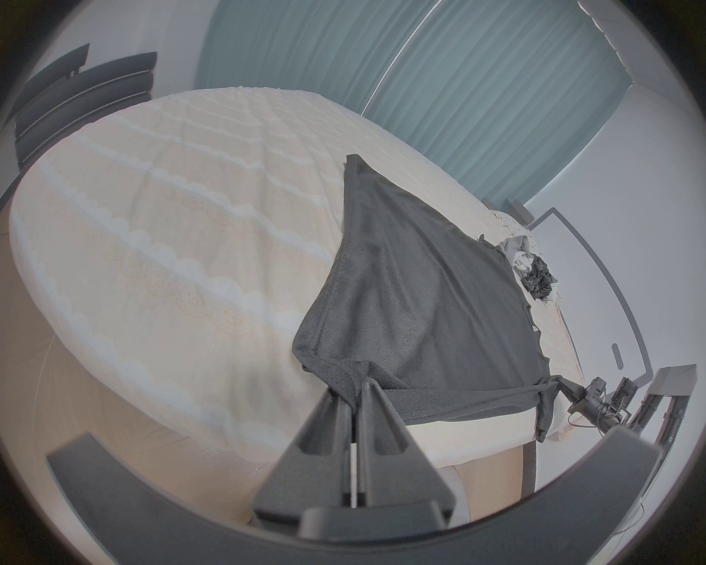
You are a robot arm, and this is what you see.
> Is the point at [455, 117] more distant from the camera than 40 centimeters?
Yes
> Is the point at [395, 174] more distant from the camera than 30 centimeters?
Yes
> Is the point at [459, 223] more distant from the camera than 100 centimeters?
No
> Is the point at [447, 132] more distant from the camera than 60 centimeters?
Yes
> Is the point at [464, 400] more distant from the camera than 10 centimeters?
Yes
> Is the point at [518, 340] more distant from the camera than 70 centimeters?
No
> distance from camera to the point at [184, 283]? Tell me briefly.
Estimated at 10.3 centimeters.
